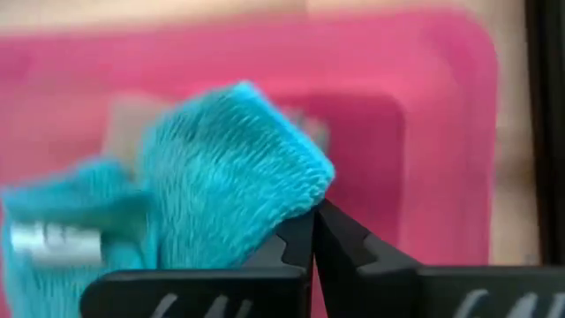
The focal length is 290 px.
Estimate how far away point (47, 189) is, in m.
0.12
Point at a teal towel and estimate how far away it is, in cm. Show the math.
Location: (236, 172)
Endpoints: (161, 222), (288, 122)
Size in the image = √((288 - 161)² + (222 - 122)²) = 162 px
Real size ≈ 6.2 cm
Distance from the camera = focal length × real size / size in the image = 290 × 6.2 / 162 = 11.1 cm
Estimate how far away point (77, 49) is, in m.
0.18
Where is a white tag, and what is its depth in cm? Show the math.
Location: (57, 246)
Endpoints: (11, 244), (101, 244)
Size in the image = 101 - 11 = 90 px
Real size ≈ 3.9 cm
Distance from the camera = focal length × real size / size in the image = 290 × 3.9 / 90 = 12.6 cm
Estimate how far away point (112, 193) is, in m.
0.12
